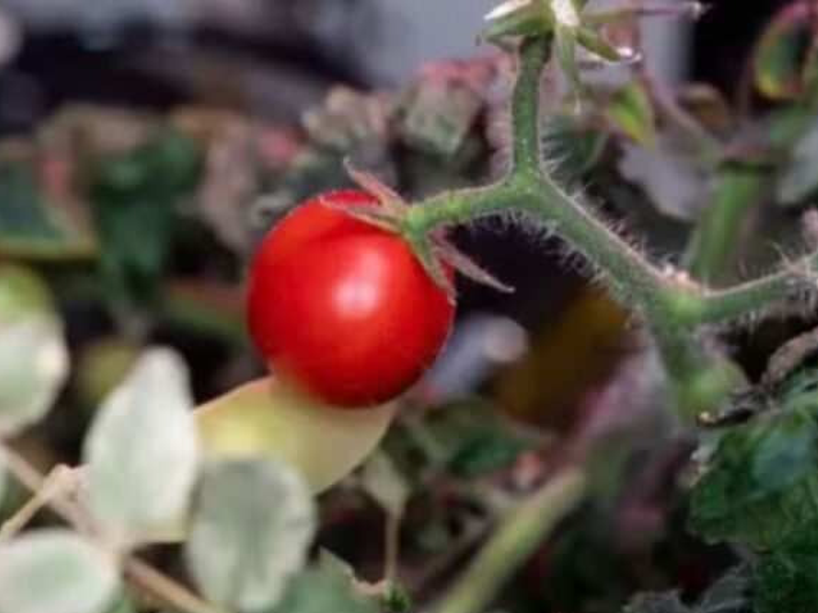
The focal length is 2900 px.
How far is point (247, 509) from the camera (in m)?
0.26
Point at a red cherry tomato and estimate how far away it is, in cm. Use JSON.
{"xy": [345, 306], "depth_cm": 32.9}
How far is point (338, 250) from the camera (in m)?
0.33
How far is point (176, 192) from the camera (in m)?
0.55
